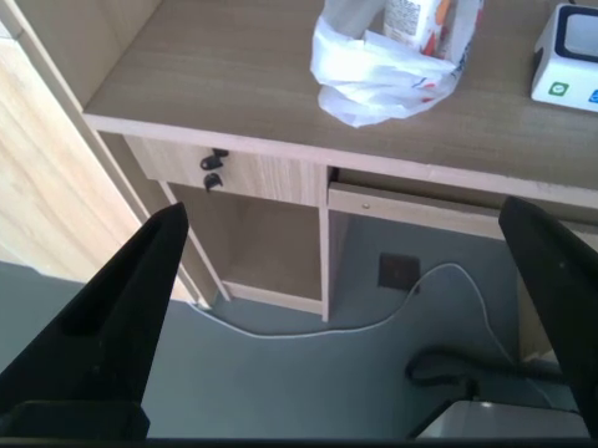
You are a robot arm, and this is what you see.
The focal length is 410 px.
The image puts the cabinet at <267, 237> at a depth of 111.2 cm.
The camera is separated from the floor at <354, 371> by 104.5 cm.
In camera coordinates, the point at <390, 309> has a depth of 112.6 cm.
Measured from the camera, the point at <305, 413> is 99.9 cm away.
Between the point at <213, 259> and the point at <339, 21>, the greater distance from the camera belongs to the point at <213, 259>.
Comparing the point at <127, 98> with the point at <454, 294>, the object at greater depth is the point at <454, 294>.
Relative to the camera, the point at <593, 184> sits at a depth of 45.2 cm.
